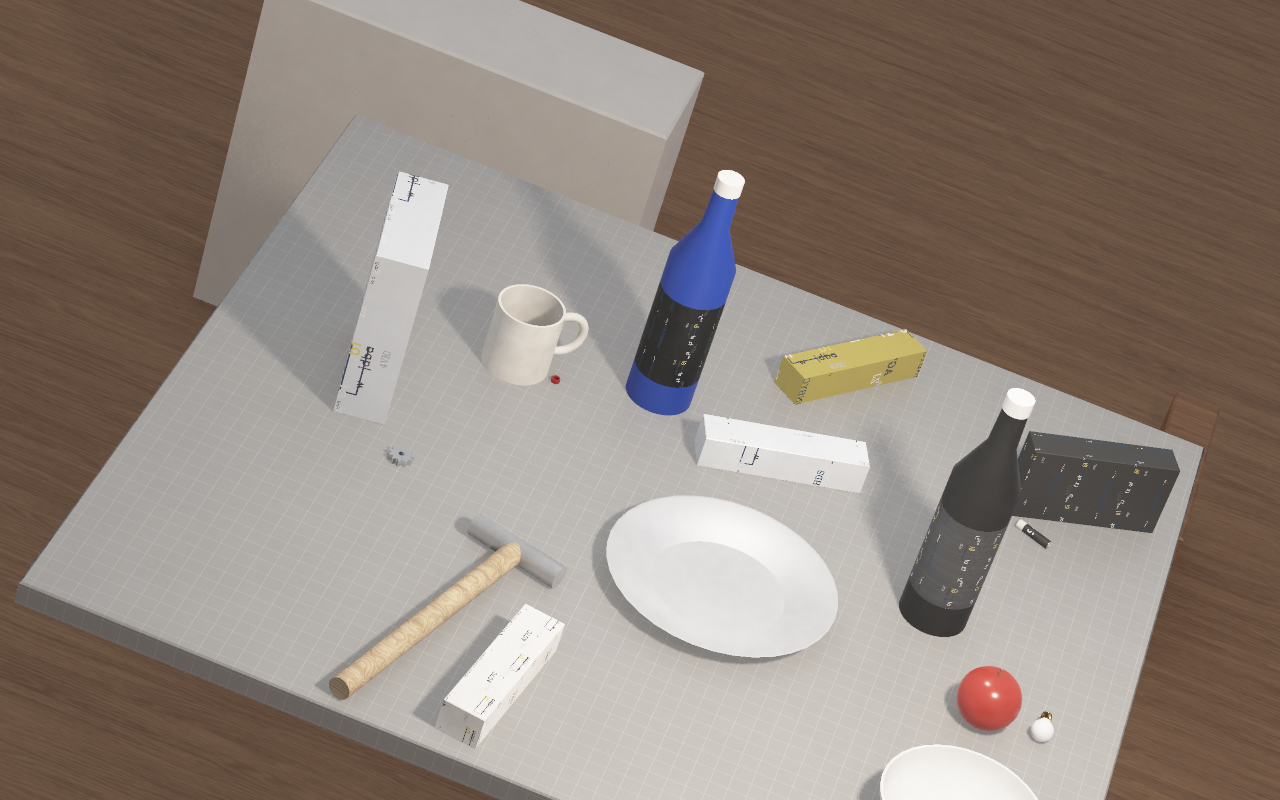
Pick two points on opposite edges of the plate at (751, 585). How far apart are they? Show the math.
Physical size ≈ 25.2 cm
Opposite edges: (608, 538), (835, 613)
Size in the image = √((835 - 608)² + (613 - 538)²) = 239 px
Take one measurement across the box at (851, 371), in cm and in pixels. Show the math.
Physical size ≈ 5.6 cm
Opposite edges: (845, 342), (855, 390)
Size in the image = √((855 - 845)² + (390 - 342)²) = 49 px
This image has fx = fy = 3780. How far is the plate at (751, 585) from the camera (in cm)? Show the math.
Depth = focal length × physical size / size in the image = 3780 × 25.2 / 239 = 398.6 cm
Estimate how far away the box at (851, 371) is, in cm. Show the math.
Depth = focal length × physical size / size in the image = 3780 × 5.6 / 49 = 432.0 cm
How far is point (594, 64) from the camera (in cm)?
532.8
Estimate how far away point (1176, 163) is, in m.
6.661
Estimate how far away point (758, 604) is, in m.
3.982
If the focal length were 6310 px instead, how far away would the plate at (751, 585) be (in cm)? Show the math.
Depth = focal length × physical size / size in the image = 6310 × 25.2 / 239 = 665.3 cm
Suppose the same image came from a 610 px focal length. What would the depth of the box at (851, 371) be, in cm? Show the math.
Depth = focal length × physical size / size in the image = 610 × 5.6 / 49 = 69.7 cm
